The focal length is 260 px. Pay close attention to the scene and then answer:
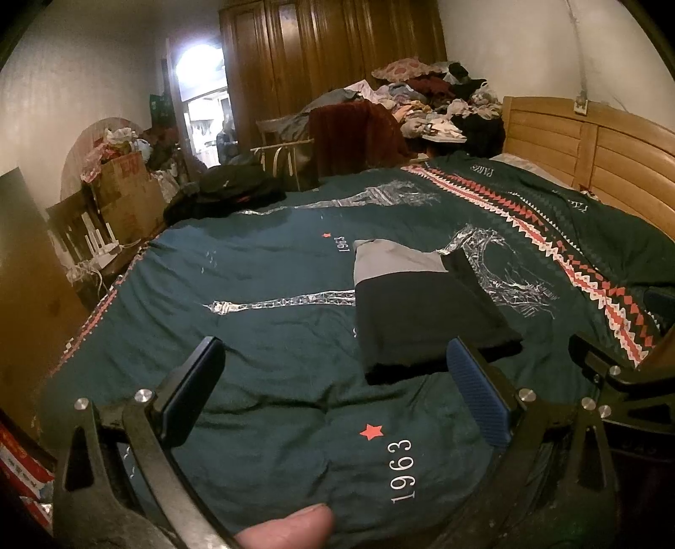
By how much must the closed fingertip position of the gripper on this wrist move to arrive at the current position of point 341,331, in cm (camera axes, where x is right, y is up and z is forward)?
(1.4, -6.9, 29.7)

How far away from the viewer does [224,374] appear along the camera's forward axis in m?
0.35

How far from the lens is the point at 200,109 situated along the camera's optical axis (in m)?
2.09

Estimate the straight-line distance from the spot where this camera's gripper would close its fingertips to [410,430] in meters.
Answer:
0.23

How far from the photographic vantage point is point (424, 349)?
13.52 inches

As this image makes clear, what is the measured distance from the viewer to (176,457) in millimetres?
224

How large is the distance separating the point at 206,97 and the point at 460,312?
291.7 centimetres

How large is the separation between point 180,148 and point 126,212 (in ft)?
3.04

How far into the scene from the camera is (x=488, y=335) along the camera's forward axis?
0.34m

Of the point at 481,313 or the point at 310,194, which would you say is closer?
the point at 481,313

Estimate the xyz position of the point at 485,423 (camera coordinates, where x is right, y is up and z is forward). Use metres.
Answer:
(0.054, -0.054, 0.068)

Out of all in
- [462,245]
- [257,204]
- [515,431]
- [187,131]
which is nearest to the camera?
[515,431]

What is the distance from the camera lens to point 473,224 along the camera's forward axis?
0.66 metres

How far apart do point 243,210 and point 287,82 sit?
1379 mm

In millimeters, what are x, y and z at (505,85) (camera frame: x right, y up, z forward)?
(1052, 1128, 1024)

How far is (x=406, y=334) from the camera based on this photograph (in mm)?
374

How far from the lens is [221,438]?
10.37 inches

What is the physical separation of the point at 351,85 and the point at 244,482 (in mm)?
2081

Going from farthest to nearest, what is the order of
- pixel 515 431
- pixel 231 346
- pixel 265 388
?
pixel 231 346 > pixel 265 388 > pixel 515 431

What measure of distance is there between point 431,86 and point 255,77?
133.8cm

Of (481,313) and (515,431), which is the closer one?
(515,431)

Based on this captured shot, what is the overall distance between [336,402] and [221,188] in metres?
0.95

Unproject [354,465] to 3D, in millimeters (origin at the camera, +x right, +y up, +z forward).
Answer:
(24, -226, 237)

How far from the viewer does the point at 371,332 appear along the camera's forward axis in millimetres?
390

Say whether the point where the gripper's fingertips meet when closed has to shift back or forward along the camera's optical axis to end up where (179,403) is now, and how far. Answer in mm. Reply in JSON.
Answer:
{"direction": "back", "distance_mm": 62}

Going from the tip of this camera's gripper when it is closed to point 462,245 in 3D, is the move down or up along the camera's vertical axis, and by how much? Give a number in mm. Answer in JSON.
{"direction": "up", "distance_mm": 95}
